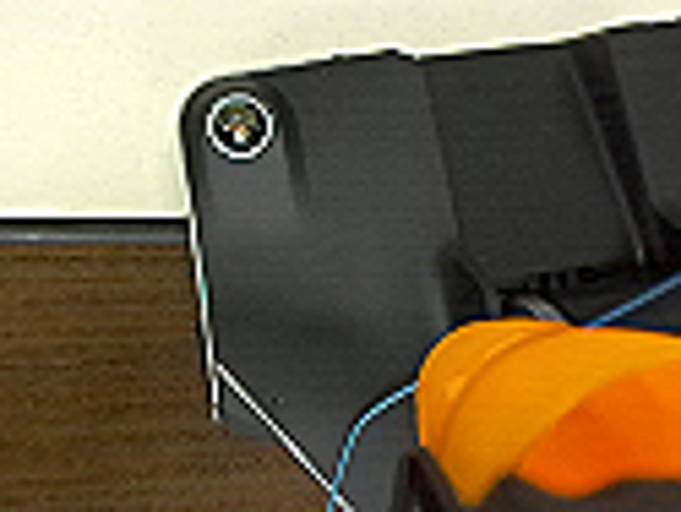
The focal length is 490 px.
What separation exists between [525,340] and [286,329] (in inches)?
11.35

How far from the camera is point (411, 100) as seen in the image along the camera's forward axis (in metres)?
0.446

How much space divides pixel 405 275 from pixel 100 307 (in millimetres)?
470

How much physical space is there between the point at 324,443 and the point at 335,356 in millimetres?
69

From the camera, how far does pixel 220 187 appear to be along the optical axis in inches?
16.61

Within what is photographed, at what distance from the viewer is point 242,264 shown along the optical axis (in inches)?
16.38

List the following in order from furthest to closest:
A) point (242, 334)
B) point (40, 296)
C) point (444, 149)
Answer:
point (40, 296)
point (444, 149)
point (242, 334)

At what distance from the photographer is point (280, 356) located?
0.406m

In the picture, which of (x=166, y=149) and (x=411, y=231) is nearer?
(x=411, y=231)

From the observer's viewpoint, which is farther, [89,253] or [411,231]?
[89,253]

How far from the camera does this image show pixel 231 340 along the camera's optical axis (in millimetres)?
406

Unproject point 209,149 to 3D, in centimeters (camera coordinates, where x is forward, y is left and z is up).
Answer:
(42.2, 11.1, 9.0)

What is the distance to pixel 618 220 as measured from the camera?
476 millimetres

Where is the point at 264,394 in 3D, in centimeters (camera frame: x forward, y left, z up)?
(39.9, 6.1, -11.2)

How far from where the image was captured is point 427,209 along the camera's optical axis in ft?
1.413

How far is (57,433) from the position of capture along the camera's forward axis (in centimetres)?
66.7

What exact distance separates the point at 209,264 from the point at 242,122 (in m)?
0.123
